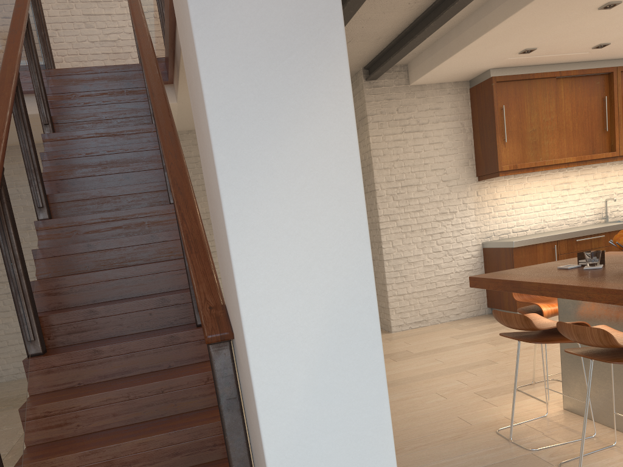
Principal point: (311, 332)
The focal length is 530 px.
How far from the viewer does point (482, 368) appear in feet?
15.0

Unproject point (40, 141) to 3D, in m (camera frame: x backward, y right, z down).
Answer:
(-4.01, -2.05, -1.44)

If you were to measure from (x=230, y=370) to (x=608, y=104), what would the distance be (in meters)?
6.45

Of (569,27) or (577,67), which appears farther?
(577,67)

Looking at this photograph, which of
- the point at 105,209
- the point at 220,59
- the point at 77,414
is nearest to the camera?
the point at 220,59

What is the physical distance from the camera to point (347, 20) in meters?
4.10

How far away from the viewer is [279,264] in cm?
163

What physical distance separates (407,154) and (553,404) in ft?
12.1

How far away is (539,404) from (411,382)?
1.13 metres

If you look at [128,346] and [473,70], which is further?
[473,70]

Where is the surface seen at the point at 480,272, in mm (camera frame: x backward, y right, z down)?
(-6650, 2117, -755)

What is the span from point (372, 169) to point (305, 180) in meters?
4.79

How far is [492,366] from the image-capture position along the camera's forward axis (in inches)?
180

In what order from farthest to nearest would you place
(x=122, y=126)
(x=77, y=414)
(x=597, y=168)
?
(x=597, y=168), (x=122, y=126), (x=77, y=414)

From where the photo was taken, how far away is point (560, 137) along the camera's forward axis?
6236 mm

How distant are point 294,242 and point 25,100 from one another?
3.22 m

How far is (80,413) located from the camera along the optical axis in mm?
2592

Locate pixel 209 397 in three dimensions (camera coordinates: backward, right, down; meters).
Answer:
(-2.75, -0.53, 0.34)

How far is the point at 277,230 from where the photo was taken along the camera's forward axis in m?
1.61

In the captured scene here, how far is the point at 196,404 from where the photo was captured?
273 centimetres

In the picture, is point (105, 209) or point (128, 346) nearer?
point (128, 346)

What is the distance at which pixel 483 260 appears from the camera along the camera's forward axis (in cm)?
663

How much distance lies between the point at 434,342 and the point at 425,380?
136 centimetres
